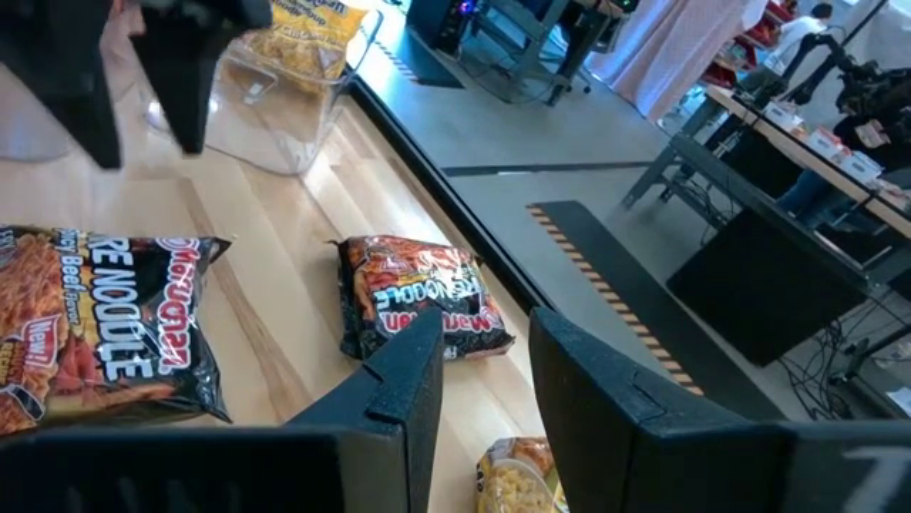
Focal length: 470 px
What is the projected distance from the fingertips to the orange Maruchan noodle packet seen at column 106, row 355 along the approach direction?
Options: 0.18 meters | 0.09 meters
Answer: 0.09 meters
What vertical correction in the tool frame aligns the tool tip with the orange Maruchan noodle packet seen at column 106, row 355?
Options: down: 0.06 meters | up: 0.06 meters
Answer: down: 0.06 meters
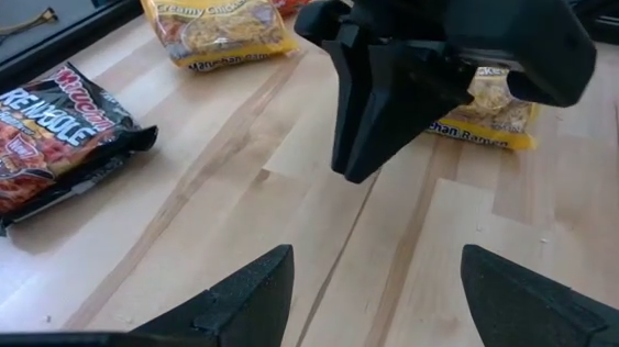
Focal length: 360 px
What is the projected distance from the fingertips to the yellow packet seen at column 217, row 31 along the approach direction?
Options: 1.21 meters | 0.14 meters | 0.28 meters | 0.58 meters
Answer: 0.28 meters
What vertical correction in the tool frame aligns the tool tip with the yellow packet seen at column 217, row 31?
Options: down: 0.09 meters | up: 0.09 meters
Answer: up: 0.09 meters
